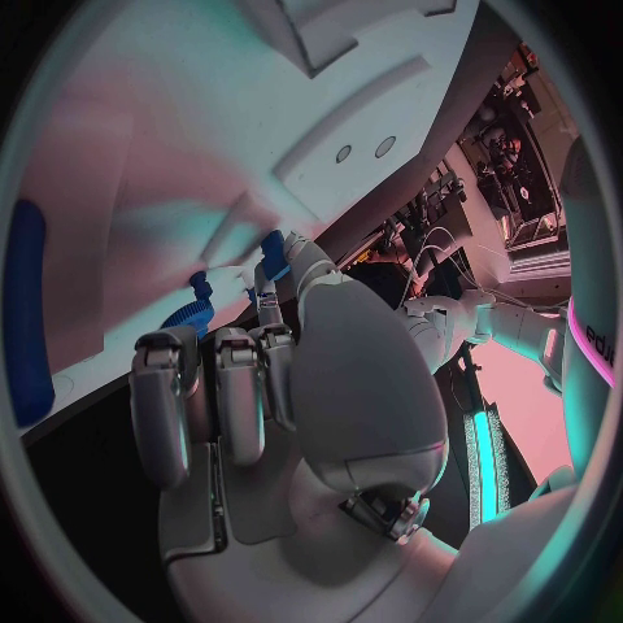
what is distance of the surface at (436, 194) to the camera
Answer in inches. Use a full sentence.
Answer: The surface at (436, 194) appears at a camera distance of 38.6 in.
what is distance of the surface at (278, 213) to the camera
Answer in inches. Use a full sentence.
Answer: The surface at (278, 213) appears at a camera distance of 4.7 in.
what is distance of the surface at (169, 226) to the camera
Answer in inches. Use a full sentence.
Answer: The surface at (169, 226) appears at a camera distance of 2.6 in.
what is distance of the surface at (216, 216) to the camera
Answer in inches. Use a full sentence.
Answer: The surface at (216, 216) appears at a camera distance of 3.4 in.
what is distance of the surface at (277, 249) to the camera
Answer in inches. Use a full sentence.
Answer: The surface at (277, 249) appears at a camera distance of 5.0 in.
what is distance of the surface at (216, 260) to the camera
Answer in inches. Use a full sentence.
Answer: The surface at (216, 260) appears at a camera distance of 4.2 in.
